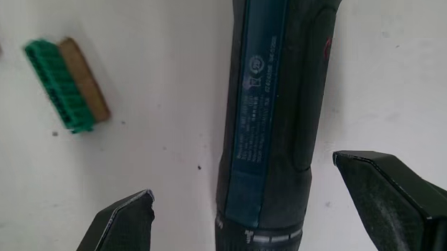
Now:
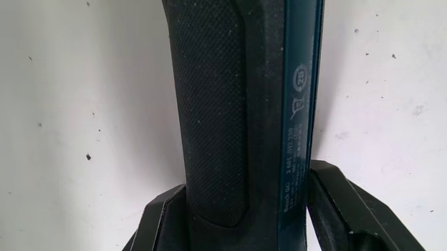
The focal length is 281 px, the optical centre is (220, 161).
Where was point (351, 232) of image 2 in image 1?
on the gripper
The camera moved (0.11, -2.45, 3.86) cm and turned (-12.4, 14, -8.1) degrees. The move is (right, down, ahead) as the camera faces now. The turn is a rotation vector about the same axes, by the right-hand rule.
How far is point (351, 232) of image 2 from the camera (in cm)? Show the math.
In image 1: it moves with the camera, so can't triangulate
Depth by eye ~ 6.3 cm
